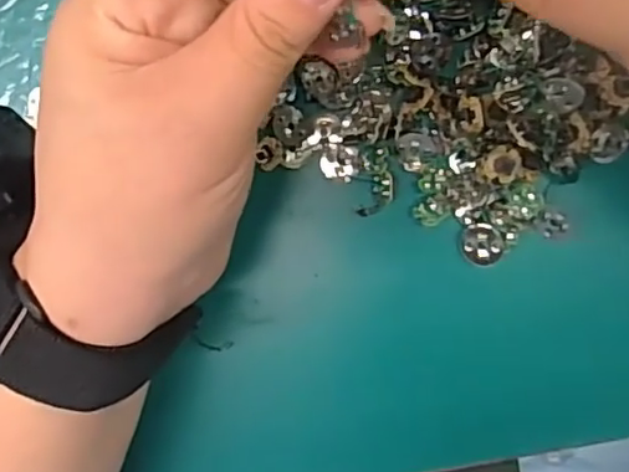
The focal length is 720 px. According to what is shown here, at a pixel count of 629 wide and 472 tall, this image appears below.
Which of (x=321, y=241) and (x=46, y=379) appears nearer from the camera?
(x=46, y=379)

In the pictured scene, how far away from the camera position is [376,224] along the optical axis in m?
0.348

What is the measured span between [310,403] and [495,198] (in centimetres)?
14.2

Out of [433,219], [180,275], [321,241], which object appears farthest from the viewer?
[321,241]

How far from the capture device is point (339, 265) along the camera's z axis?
35.0 centimetres

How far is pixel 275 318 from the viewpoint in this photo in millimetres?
347

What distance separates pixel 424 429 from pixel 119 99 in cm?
25.2

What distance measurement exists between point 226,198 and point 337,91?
0.113m

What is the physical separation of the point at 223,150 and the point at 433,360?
8.71 inches

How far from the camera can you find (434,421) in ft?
1.188

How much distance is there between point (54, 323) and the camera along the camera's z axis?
18.6 centimetres

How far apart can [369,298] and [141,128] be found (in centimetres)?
21.1

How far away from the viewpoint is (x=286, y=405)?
1.159 ft

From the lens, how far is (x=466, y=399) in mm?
360

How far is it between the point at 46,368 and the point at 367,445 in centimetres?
20.5

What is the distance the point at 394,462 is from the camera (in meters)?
0.363

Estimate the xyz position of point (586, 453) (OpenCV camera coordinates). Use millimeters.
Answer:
(111, 88, 330)

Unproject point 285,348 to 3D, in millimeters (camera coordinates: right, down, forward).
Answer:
(-15, 51, 351)

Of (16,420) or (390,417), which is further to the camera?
(390,417)

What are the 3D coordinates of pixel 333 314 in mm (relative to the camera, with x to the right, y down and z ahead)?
(7, 36, 354)

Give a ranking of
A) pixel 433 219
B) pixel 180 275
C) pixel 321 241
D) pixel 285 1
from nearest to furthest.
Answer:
pixel 285 1 → pixel 180 275 → pixel 433 219 → pixel 321 241

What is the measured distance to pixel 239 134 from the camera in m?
0.168

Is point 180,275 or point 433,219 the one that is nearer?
point 180,275
